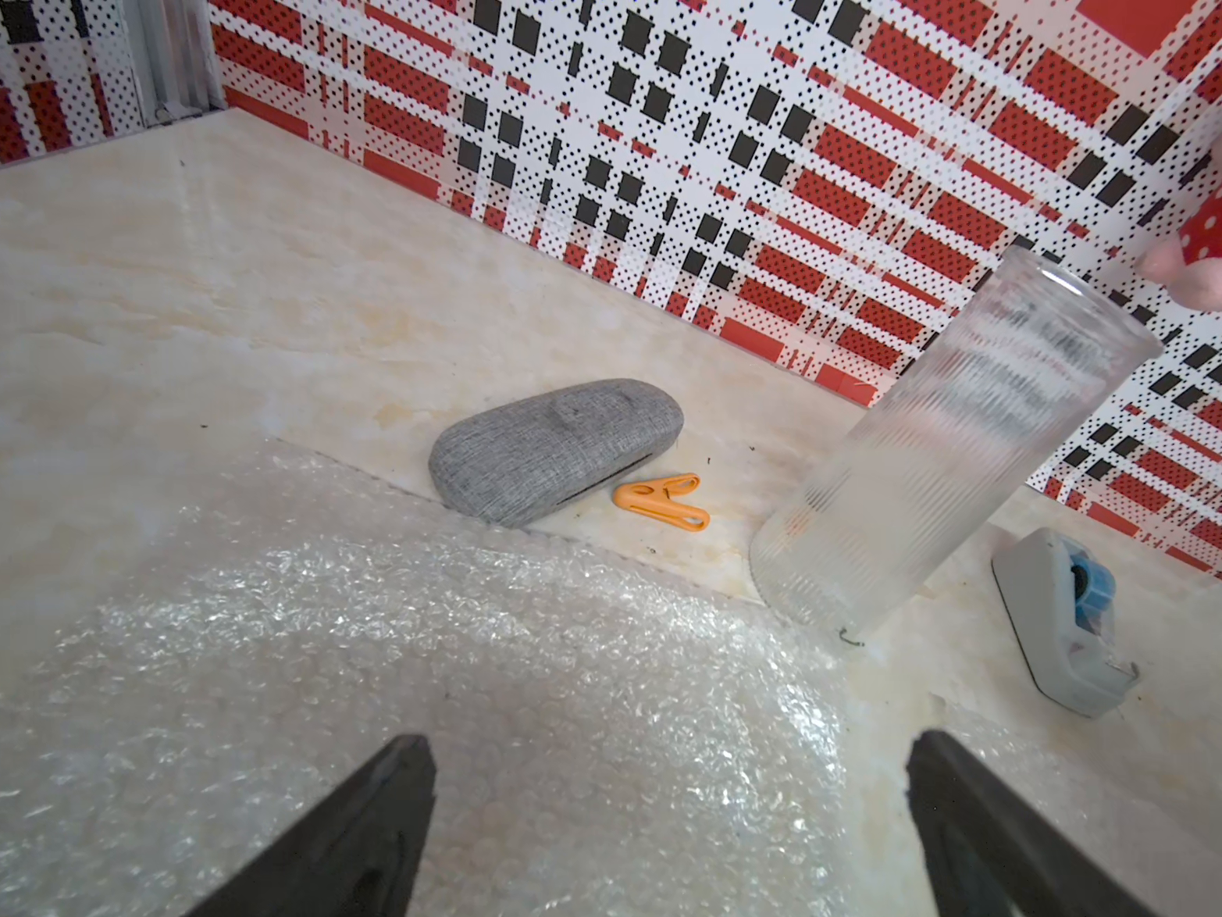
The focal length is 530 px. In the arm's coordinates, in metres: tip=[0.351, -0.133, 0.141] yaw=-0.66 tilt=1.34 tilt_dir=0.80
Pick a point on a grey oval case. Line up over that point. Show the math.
Grey oval case: pixel (532, 454)
Spot straight below the gripper: (509, 913)
Offset right in the image ≈ -0.031 m, after correcting for the viewing angle (in raw pixels, the point is right of the landing spot)
Offset up in the image ≈ 0.163 m
Image right, in the arm's axes = (cos(yaw), sin(yaw)) = (cos(-0.66), sin(-0.66)) = (0.790, -0.613)
Image up, in the arm's axes = (-sin(yaw), cos(yaw)) = (0.613, 0.790)
Move = offset right × image right + offset up × image up = -0.031 × (0.790, -0.613) + 0.163 × (0.613, 0.790) = (0.075, 0.148) m
New position = tip + move = (0.351, -0.133) + (0.075, 0.148) = (0.426, 0.015) m
Length of the move = √(0.075² + 0.148²) = 0.166 m
Lined up already (within 0.02 m)? 0.166 ≥ 0.02, so no
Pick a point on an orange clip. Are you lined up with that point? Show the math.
Orange clip: pixel (641, 496)
Spot straight below the gripper: (509, 913)
Offset right in the image ≈ 0.036 m
Offset up in the image ≈ 0.184 m
Image right, in the arm's axes = (cos(yaw), sin(yaw)) = (cos(-0.66), sin(-0.66)) = (0.790, -0.613)
Image up, in the arm's axes = (-sin(yaw), cos(yaw)) = (0.613, 0.790)
Move = offset right × image right + offset up × image up = 0.036 × (0.790, -0.613) + 0.184 × (0.613, 0.790) = (0.141, 0.123) m
New position = tip + move = (0.351, -0.133) + (0.141, 0.123) = (0.492, -0.010) m
Length of the move = √(0.141² + 0.123²) = 0.187 m
Lined up (within 0.02 m)? 0.187 ≥ 0.02, so no
